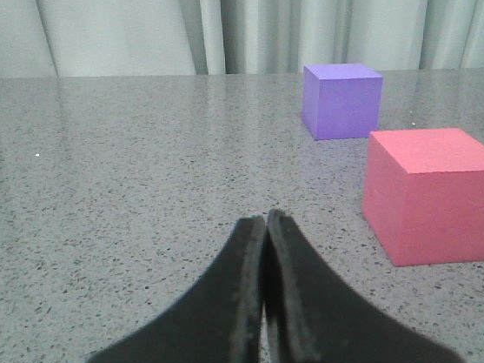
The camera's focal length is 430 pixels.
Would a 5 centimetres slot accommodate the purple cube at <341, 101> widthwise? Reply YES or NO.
NO
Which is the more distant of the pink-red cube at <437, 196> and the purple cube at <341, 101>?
the purple cube
